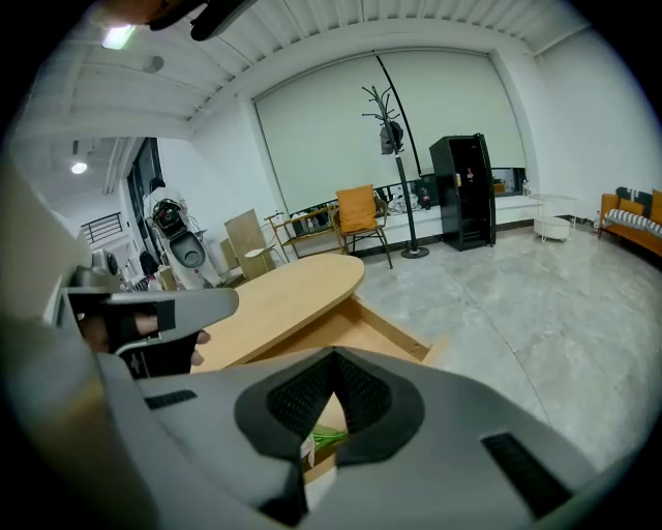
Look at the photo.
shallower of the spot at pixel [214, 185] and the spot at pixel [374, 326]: spot at pixel [374, 326]
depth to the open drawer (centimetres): 40.9
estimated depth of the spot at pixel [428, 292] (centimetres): 93.8
